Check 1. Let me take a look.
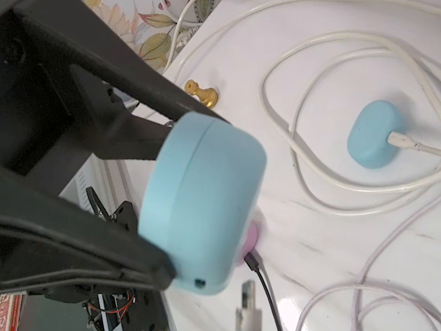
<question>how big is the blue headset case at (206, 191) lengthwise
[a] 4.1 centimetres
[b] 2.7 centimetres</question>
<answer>a</answer>
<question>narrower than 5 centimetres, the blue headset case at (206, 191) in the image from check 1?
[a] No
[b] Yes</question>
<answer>b</answer>
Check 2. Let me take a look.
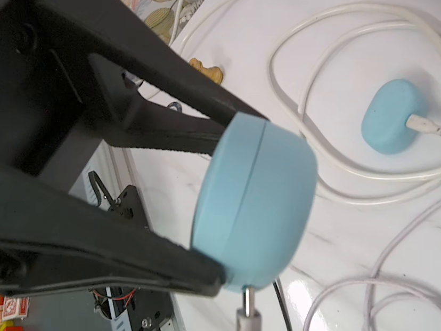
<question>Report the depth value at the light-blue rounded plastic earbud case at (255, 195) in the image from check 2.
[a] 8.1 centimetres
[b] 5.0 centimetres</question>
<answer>a</answer>
